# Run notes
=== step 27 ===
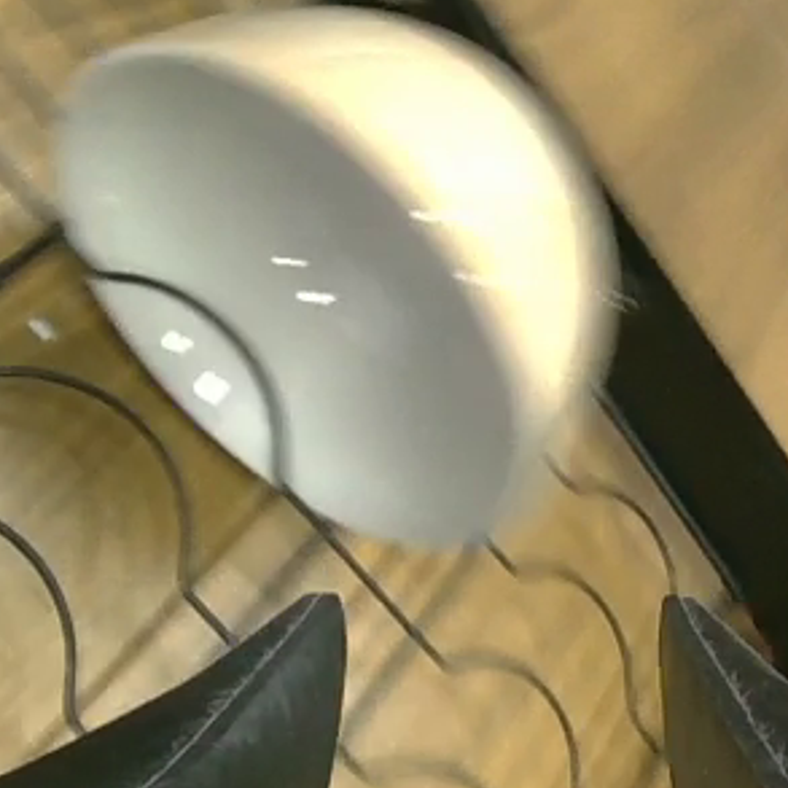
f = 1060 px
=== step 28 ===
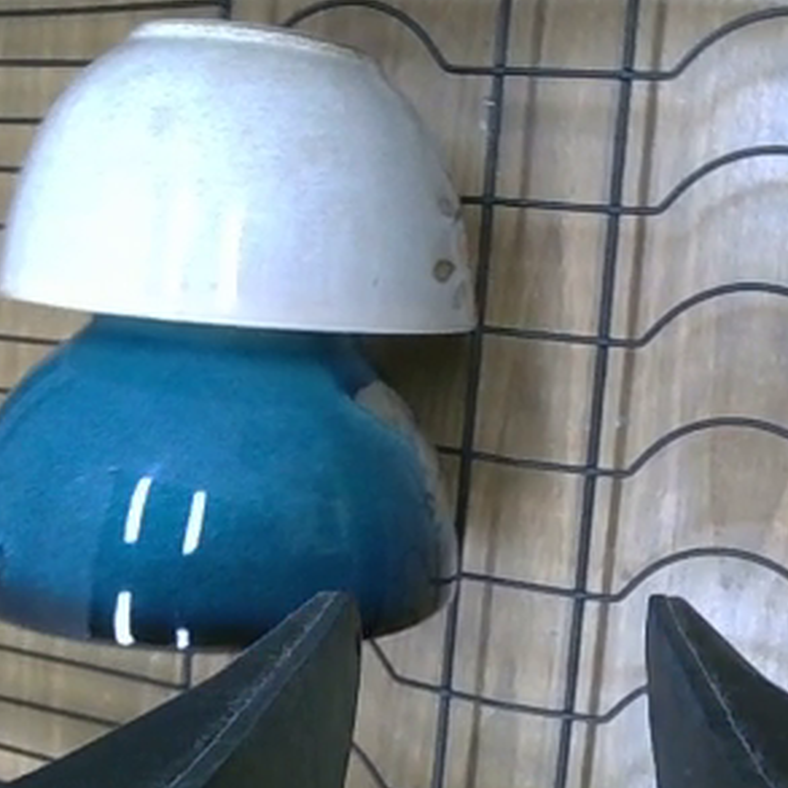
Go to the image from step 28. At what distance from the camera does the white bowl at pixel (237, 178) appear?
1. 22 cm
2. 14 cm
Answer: 1
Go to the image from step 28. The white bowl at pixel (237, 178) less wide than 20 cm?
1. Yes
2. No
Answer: 1
